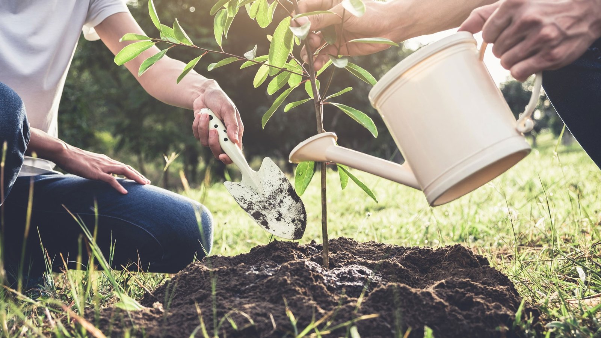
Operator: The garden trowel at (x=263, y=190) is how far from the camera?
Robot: The garden trowel at (x=263, y=190) sits about 99.8 centimetres away.
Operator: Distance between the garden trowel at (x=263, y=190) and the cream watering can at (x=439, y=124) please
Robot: Estimated: 39.3 centimetres.
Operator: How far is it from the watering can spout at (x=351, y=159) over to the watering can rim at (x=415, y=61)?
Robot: Approximately 16.4 centimetres.
